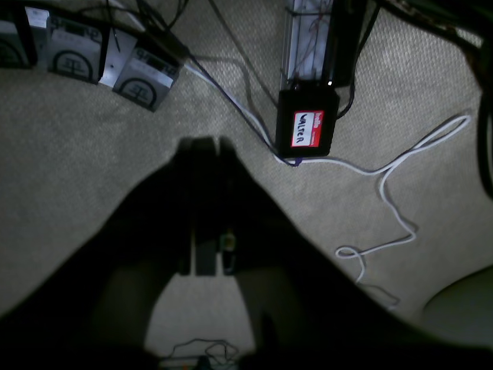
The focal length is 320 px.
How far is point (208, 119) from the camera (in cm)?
61.9
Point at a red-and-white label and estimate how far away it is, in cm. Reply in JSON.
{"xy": [307, 127], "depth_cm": 55.3}
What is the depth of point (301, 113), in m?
0.538
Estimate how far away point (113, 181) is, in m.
0.721
